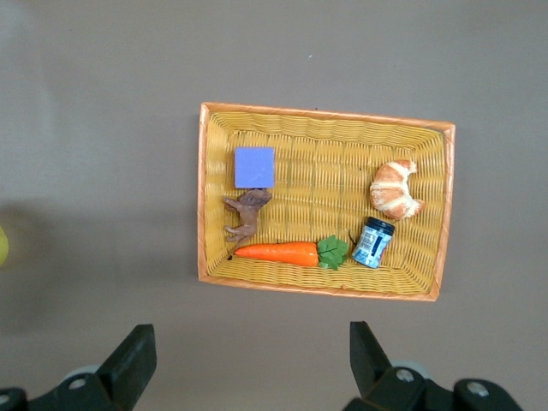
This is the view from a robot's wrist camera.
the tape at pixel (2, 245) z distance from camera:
582 mm
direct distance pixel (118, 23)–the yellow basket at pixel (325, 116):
389 mm
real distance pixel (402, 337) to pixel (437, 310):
79 mm
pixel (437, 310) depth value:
595 mm
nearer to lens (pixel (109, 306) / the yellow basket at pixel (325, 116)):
The yellow basket at pixel (325, 116)
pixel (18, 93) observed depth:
570 mm
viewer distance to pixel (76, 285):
598 mm
